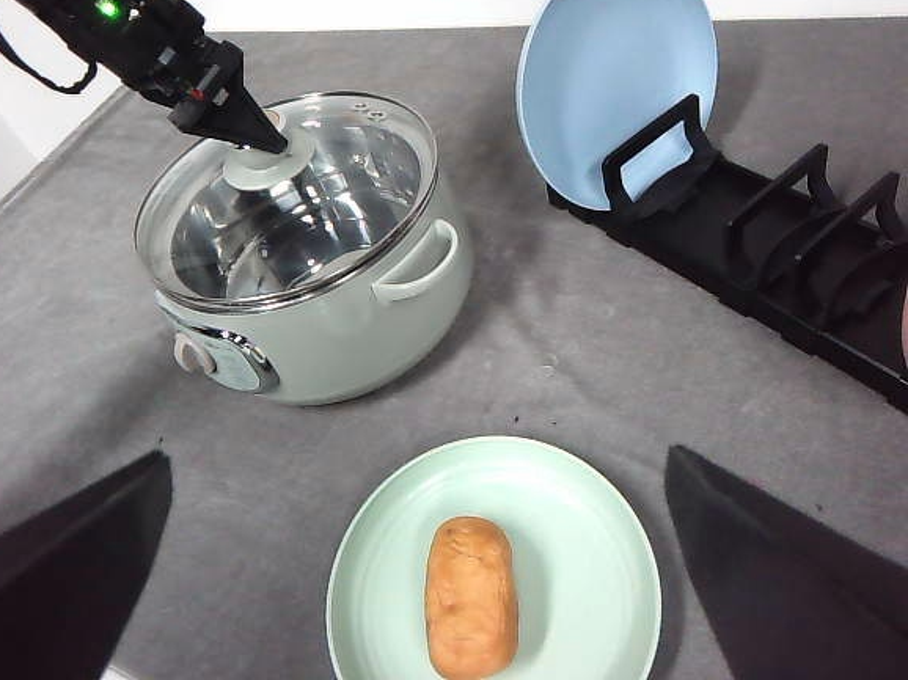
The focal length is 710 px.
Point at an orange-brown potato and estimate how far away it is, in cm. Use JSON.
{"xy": [472, 595], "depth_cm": 39.5}
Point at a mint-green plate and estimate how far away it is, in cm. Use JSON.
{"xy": [594, 522], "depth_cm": 44.5}
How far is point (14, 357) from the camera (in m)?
0.720
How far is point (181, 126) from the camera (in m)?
0.464
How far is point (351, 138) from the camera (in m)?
0.591
